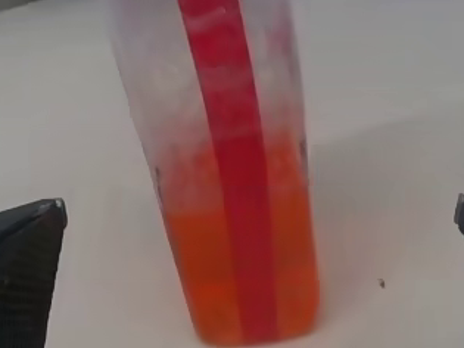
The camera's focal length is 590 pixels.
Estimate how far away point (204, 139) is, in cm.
14.3
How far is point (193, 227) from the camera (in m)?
0.159
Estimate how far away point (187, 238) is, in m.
0.162
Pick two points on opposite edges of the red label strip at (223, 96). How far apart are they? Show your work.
Actual size ≈ 1.2 cm
Opposite edges: (203, 101), (255, 90)
Size in pixels = √((255 − 203)² + (101 − 90)²) = 53 px
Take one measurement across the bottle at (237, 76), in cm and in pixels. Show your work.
Actual size ≈ 4.2 cm
Opposite edges: (124, 86), (300, 71)
Size in pixels = √((300 − 124)² + (86 − 71)²) = 177 px
